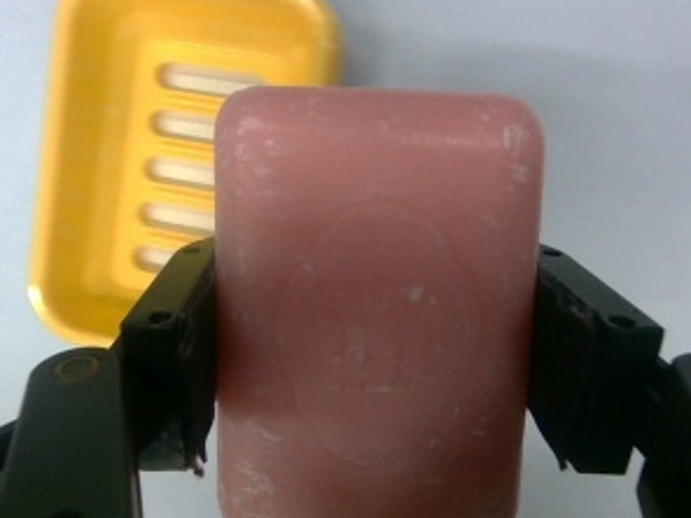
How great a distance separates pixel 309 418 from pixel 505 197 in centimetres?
4.2

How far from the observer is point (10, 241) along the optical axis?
0.679ft

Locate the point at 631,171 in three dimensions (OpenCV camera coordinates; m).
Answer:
(0.104, -0.032, 0.191)

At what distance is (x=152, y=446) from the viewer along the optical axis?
0.066 m

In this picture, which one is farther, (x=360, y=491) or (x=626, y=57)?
(x=626, y=57)

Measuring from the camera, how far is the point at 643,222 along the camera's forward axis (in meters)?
0.194

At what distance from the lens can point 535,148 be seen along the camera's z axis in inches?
2.82

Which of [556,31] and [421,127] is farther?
[556,31]

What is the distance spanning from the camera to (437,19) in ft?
0.614

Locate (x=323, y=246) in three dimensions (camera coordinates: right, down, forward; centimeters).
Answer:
(-0.3, -0.2, 6.9)

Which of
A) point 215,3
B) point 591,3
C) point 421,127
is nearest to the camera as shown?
point 421,127

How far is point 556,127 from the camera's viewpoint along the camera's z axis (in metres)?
0.191

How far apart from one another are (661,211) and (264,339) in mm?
177

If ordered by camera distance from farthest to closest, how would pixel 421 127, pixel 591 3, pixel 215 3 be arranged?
pixel 591 3, pixel 215 3, pixel 421 127

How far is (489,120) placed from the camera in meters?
0.070

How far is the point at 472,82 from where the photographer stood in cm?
19.0

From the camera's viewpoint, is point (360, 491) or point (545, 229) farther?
point (545, 229)

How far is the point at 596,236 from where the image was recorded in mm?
195

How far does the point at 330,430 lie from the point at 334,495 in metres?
0.010

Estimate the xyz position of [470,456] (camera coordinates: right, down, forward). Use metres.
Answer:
(0.018, 0.029, 0.076)

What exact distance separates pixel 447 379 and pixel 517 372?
0.011 m
